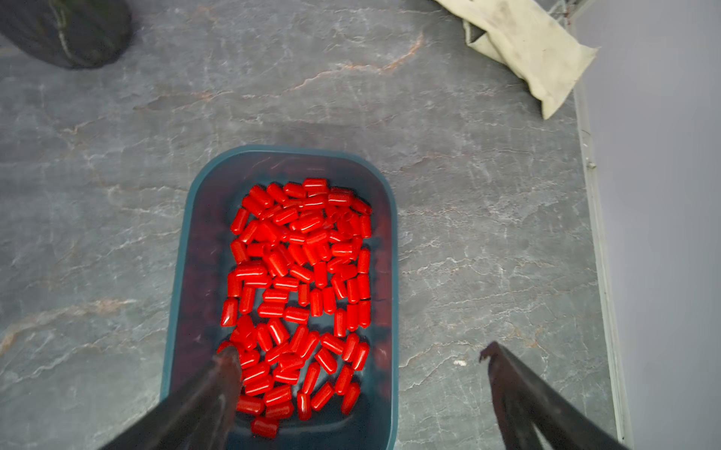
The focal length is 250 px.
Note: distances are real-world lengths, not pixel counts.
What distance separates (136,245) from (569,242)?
1.552 feet

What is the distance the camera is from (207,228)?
0.21 meters

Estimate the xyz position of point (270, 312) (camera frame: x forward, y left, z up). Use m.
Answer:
(0.234, 0.085, -0.081)

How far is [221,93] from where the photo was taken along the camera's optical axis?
0.896 feet

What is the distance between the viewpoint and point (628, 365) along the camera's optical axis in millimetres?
301

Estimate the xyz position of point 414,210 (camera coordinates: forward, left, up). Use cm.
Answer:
(28.4, -5.9, 0.9)

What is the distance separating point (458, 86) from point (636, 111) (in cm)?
24.3

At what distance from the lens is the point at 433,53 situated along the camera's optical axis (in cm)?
32.1

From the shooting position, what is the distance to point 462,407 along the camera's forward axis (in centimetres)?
25.8

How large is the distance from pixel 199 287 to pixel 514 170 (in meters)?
0.35

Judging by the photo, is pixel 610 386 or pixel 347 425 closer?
pixel 347 425

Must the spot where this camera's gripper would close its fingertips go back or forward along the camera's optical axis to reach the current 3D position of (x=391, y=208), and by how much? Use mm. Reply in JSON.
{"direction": "forward", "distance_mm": 116}

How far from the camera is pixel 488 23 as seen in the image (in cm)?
30.2

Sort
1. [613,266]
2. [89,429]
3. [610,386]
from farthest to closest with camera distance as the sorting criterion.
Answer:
[613,266] > [610,386] > [89,429]

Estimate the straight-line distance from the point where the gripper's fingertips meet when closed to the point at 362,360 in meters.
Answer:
0.16

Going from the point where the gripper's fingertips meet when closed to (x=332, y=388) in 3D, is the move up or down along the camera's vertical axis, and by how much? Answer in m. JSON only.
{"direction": "down", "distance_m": 0.098}

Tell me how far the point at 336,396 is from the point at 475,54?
0.41m

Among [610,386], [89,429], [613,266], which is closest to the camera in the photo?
[89,429]

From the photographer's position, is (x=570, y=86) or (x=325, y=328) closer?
(x=325, y=328)

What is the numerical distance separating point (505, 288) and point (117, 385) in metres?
0.39

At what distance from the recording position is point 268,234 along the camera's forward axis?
24.2 cm

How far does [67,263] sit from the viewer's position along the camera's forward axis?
22.9 centimetres

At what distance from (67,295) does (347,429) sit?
0.27m

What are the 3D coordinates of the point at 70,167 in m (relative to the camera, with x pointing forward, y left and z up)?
(0.241, 0.278, 0.045)

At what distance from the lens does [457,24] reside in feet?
1.09

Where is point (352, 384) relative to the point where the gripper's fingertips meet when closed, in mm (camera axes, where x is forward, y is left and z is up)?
(143, 10, -95)
